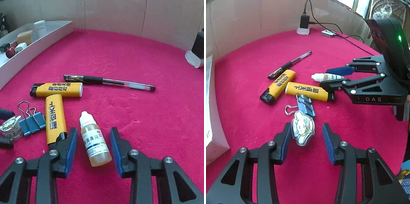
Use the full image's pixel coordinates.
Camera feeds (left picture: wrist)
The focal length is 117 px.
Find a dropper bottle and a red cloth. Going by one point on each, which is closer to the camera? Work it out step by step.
Dropper bottle: at (94, 139), depth ≈ 10.2 cm
Red cloth: at (151, 123), depth ≈ 13.1 cm
Depths: 10.2 < 13.1
Answer: dropper bottle
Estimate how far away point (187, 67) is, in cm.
21.5
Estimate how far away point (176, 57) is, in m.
0.24
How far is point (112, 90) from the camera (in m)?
0.17
